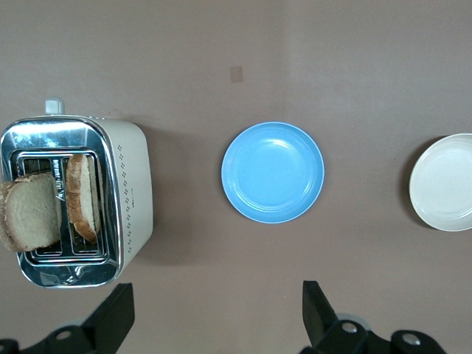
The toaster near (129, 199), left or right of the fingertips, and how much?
left by 15.7 cm
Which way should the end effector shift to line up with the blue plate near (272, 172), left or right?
right
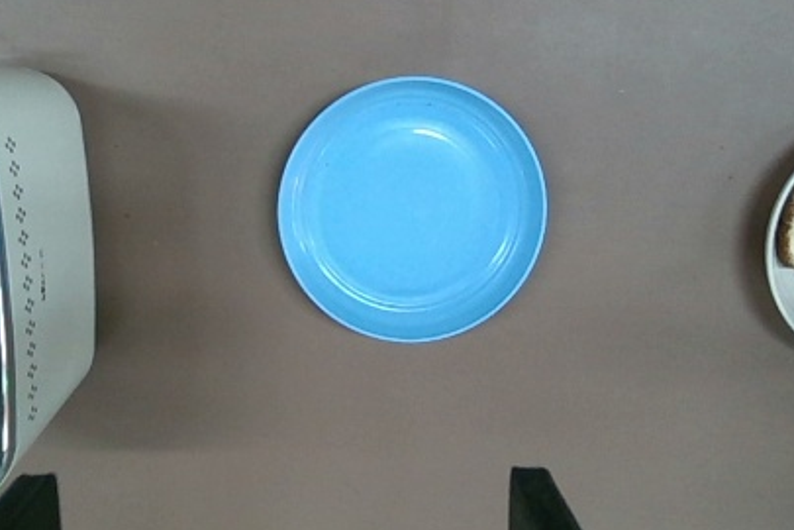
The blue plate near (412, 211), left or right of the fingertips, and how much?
right by 6.6 cm
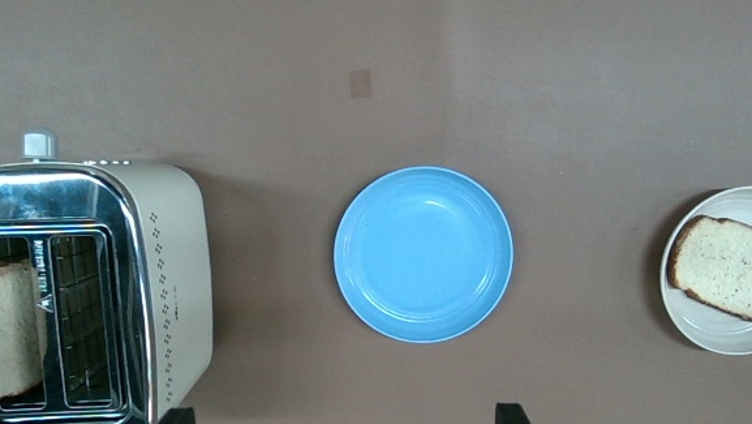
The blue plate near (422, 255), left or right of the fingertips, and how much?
right by 5.7 cm
